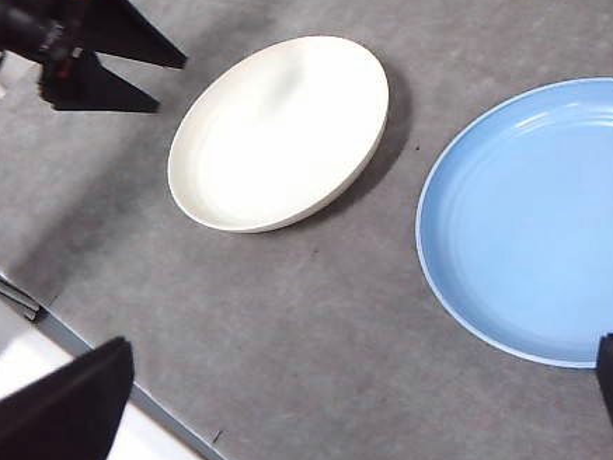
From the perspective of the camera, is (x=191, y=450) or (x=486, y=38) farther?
(x=486, y=38)

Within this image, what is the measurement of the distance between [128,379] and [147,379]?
0.365m

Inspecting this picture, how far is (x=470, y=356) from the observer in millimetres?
375

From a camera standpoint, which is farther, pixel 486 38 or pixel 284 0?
pixel 284 0

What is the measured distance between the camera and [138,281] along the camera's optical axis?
20.94 inches

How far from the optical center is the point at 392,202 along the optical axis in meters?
0.457

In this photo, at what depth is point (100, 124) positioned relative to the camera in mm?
670

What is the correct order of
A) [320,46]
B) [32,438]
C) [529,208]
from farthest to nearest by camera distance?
[320,46], [529,208], [32,438]

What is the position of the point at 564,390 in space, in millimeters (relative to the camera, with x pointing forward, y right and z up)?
(342, 142, -89)

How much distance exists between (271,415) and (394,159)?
204mm

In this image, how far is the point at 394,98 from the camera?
1.671ft

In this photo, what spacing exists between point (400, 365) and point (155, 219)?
27.0 cm

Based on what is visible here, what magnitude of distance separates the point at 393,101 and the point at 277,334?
0.209 meters

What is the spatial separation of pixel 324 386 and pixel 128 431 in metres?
0.150

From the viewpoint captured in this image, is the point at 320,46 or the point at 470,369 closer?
the point at 470,369

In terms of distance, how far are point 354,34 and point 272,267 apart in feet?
0.780

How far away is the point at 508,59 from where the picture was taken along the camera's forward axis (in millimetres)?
475

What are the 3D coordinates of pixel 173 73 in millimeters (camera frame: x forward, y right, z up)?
(663, -137, 162)

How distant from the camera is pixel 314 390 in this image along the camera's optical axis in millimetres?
411

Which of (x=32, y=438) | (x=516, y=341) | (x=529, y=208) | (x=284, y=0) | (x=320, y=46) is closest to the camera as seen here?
(x=32, y=438)

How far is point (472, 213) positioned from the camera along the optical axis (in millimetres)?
413

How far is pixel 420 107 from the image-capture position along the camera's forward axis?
0.492 meters

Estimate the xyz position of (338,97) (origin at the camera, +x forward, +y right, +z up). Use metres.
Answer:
(0.526, 0.027, 0.111)
